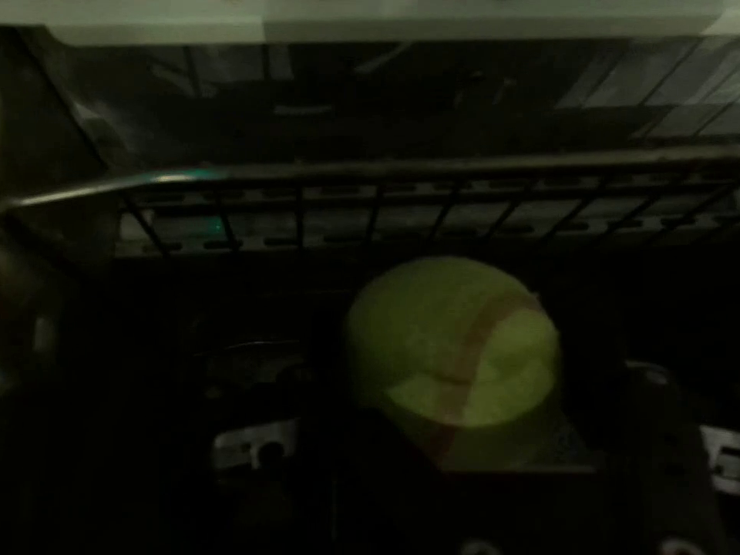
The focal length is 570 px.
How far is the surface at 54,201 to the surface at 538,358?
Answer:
roughly 0.120 m
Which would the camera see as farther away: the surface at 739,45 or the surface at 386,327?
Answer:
the surface at 739,45
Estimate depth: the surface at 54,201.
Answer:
roughly 0.116 m
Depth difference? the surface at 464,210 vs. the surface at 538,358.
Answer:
roughly 0.080 m
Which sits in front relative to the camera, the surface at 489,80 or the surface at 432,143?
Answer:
the surface at 489,80
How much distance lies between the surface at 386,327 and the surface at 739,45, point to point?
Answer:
roughly 0.137 m
